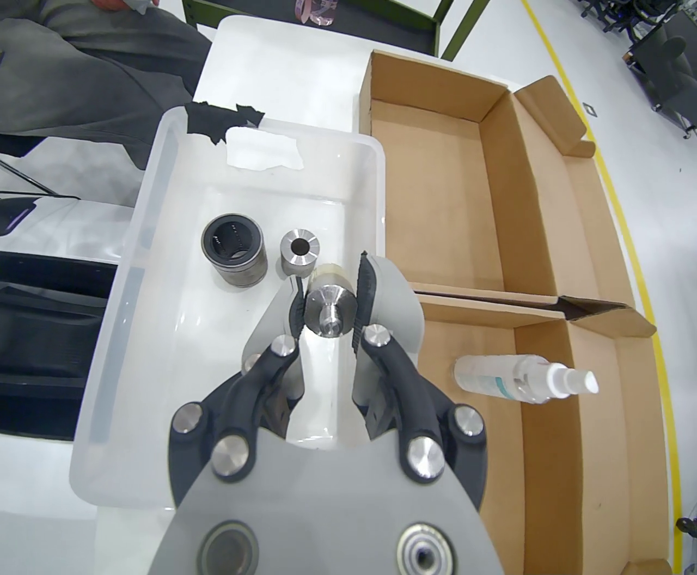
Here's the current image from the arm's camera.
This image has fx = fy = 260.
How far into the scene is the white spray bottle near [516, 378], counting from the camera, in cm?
21.2

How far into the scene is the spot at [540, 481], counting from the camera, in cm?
26.0

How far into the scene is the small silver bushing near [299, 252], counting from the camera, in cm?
26.7

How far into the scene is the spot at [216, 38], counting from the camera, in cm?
37.2

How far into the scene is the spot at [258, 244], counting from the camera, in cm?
22.6

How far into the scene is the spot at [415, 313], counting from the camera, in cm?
10.0

